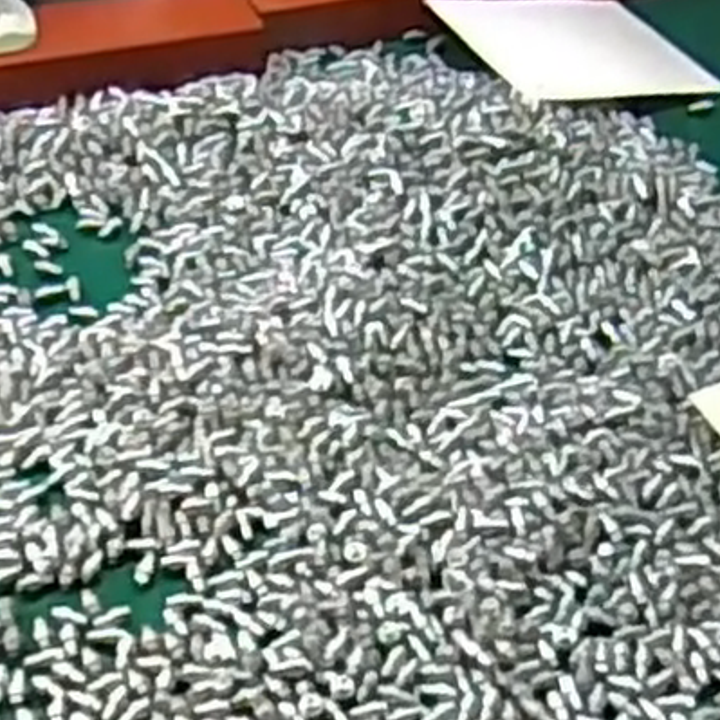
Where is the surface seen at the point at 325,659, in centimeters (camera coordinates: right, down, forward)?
(-0.9, 7.8, 34.9)

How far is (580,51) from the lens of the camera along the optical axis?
0.57 m

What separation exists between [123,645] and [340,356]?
118 mm

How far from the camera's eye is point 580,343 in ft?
1.46

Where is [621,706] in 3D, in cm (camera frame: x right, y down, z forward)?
(6.7, 8.9, 34.4)

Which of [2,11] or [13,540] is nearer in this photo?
[13,540]

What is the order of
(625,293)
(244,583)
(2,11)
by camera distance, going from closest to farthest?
(244,583)
(625,293)
(2,11)

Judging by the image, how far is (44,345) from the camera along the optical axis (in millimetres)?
434

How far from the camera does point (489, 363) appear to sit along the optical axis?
0.44 meters

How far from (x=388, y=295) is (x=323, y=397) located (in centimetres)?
5.4

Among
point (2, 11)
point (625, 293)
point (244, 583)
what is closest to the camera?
point (244, 583)

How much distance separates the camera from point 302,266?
1.528 ft

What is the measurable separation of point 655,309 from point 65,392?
7.84 inches

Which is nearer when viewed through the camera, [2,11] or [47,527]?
[47,527]

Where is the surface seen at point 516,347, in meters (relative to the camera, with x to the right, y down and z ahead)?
(0.052, -0.004, 0.444)

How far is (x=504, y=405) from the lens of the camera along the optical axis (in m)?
0.42

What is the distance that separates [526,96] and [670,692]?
0.858 ft

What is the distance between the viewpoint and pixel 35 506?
0.39 meters

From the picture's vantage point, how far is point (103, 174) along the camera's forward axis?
0.50 metres

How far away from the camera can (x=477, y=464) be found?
39.5 centimetres

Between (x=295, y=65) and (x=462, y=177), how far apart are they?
0.12 meters

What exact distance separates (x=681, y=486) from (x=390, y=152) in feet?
0.57

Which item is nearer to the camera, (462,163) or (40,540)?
(40,540)
